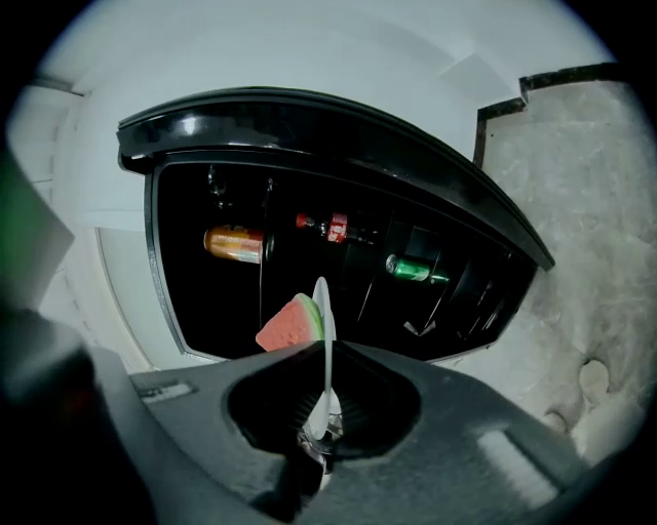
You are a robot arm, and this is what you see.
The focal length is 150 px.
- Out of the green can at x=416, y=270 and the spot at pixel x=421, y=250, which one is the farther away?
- the spot at pixel x=421, y=250
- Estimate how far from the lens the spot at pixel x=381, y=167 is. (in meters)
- 0.12 m
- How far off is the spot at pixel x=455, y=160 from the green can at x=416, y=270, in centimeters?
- 32 cm
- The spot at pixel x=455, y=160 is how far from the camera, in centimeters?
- 10 cm
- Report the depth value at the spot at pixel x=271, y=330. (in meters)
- 0.14 m
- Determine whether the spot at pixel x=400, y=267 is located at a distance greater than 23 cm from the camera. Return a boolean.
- true
